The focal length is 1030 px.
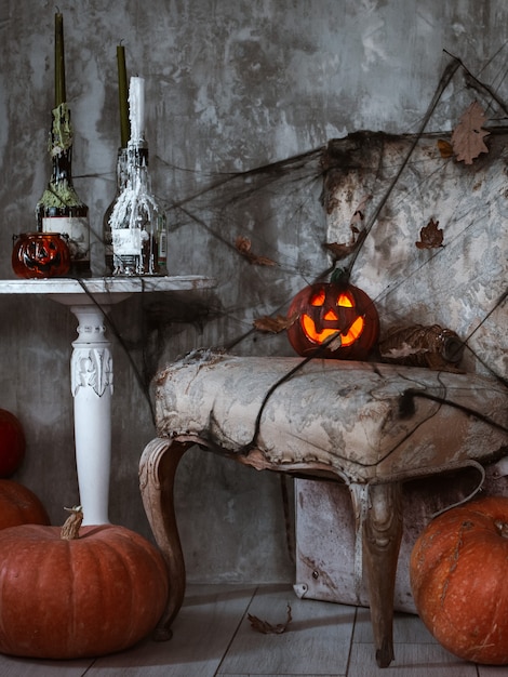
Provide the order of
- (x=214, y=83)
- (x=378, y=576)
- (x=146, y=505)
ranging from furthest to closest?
(x=214, y=83) > (x=146, y=505) > (x=378, y=576)

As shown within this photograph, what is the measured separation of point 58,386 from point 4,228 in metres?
0.49

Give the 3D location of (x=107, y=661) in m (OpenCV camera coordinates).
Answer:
(-0.32, 0.71, 2.25)

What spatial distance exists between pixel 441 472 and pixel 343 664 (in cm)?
46

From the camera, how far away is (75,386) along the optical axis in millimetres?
2627

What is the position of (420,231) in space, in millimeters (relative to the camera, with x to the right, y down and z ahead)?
(438, -279, 2697)

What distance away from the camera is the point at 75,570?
2.21 metres

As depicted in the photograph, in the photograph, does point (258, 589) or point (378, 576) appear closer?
point (378, 576)

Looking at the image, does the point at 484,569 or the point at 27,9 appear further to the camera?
the point at 27,9

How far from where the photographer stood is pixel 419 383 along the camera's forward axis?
7.16 ft

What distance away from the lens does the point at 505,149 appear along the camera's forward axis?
2.61 meters

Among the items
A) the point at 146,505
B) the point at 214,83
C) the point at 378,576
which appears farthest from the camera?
the point at 214,83

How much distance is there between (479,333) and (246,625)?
3.00 feet

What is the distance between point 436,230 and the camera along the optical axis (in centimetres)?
267

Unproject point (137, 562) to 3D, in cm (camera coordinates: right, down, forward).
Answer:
(-26, 50, 230)

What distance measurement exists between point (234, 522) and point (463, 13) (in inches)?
61.0

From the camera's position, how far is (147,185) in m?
2.62

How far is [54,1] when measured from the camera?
2.98 metres

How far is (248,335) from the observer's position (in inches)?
115

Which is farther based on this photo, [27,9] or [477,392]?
[27,9]

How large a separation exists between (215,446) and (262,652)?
1.54ft

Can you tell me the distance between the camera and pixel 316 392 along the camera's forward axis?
7.11 ft

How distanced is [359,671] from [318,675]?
9 centimetres
